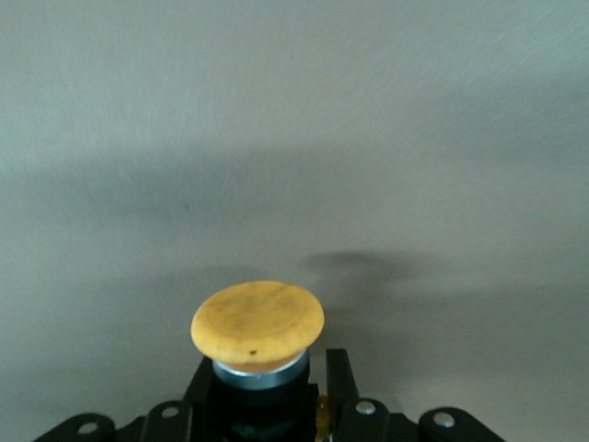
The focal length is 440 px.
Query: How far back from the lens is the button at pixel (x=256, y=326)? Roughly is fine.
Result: Roughly 12 centimetres from the viewpoint.
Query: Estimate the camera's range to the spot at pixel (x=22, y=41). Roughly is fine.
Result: About 18 centimetres.
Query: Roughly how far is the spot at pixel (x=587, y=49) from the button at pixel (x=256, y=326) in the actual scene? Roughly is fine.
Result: I get 14 centimetres.
